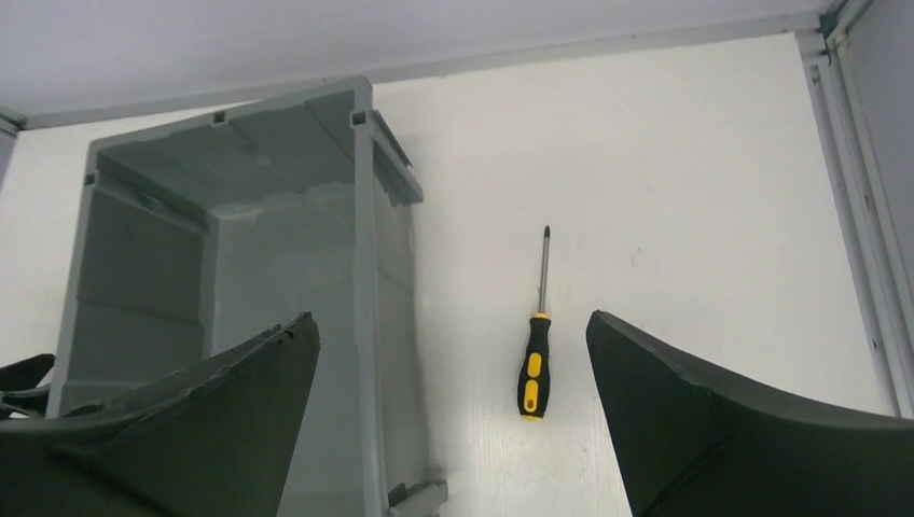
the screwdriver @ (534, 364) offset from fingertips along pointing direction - 12.1 cm
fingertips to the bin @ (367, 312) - 20.1 cm
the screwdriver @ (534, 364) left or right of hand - Right
